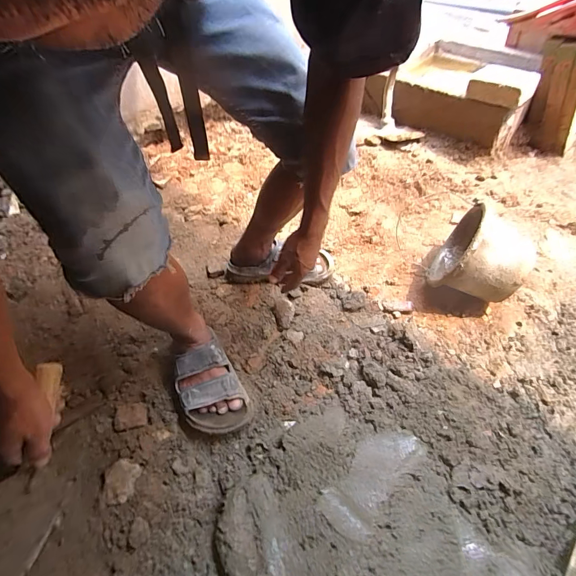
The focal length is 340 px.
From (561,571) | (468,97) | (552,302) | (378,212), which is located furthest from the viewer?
(468,97)

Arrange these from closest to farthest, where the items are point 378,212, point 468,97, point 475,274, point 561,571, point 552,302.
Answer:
point 561,571 < point 475,274 < point 552,302 < point 378,212 < point 468,97

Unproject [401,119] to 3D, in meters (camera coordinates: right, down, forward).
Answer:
(0.490, -0.719, 1.375)

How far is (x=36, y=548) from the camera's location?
50.3 centimetres

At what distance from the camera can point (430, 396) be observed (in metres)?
0.640

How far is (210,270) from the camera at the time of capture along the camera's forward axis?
0.883 m

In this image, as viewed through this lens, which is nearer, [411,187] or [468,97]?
[411,187]

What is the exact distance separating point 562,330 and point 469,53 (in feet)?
5.237

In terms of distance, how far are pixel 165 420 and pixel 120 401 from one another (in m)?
0.094

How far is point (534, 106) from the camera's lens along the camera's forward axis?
1.226m

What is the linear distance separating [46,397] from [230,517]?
1.027 ft

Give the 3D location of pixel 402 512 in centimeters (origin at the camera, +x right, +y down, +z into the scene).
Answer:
(18.0, 34.4, 52.0)

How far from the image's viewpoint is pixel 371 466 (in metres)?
0.560

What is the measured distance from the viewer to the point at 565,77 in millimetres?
1112

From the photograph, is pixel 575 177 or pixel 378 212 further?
pixel 575 177

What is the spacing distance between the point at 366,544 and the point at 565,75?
157.8 centimetres

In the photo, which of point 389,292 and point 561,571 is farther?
point 389,292

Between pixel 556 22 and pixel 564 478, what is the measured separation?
4.726 feet

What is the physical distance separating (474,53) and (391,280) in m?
1.553

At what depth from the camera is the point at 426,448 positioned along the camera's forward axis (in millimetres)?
578

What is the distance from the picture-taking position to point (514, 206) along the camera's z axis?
1.045m

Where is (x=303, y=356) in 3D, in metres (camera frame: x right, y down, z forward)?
(0.037, 0.141, 0.710)

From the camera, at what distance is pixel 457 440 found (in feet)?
1.920
